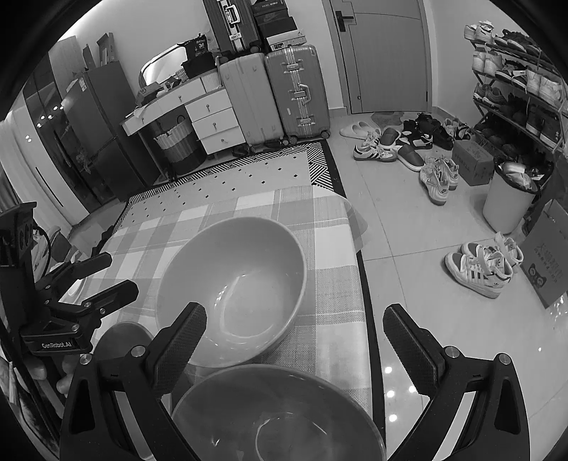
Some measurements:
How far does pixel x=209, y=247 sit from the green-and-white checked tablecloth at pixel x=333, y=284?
184mm
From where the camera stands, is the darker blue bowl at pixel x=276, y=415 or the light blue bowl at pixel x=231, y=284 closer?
the darker blue bowl
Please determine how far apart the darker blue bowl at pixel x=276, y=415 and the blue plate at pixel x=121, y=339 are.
240mm
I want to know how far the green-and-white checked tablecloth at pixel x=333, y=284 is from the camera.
306mm
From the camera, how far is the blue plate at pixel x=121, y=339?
220mm
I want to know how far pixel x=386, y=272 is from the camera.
857mm
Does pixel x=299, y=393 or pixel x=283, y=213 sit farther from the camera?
pixel x=283, y=213
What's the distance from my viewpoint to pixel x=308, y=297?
301mm
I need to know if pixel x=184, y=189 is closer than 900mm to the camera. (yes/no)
no
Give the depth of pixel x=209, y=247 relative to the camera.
292mm
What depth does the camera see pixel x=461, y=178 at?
1096mm
